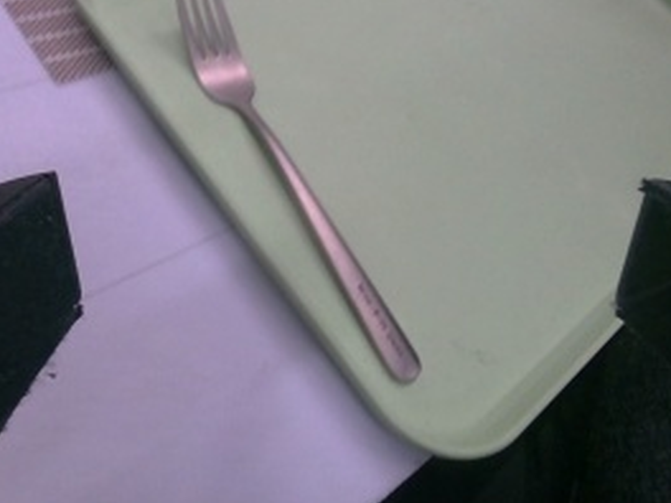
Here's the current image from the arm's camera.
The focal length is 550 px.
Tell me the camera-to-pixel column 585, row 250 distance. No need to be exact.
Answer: 26 cm.
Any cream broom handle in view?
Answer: No.
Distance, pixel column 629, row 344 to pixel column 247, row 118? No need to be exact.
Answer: 21 cm.
